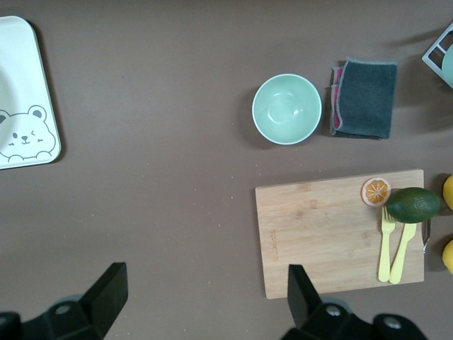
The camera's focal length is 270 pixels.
<question>gripper aperture needed for the orange slice? [millimetres] Answer in JSON.</question>
<answer>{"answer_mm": 59}</answer>
<question>The green bowl — depth? [millimetres] Answer in JSON.</question>
<answer>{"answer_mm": 504}</answer>
<question>Checking: how far is the orange slice at x=375, y=190 from the avocado at x=412, y=204? [millimetres] Answer in JSON.</question>
<answer>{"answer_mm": 67}</answer>
<question>Please report the distance between the lens and the avocado. [millimetres] Answer in JSON.</question>
<answer>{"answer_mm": 471}</answer>
